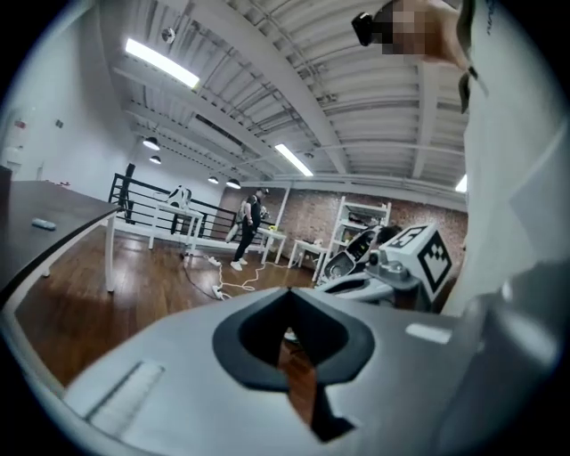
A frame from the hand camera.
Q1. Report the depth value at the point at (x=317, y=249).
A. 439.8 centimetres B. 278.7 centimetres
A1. B. 278.7 centimetres

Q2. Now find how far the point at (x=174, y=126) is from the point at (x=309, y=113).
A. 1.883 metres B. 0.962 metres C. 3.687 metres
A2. C. 3.687 metres

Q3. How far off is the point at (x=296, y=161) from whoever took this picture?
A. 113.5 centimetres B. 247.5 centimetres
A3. B. 247.5 centimetres

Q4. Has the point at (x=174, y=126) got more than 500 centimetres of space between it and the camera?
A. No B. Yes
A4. A. No

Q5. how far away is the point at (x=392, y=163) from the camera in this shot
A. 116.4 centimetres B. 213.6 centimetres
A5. B. 213.6 centimetres

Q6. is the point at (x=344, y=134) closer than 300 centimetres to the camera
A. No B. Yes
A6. B. Yes

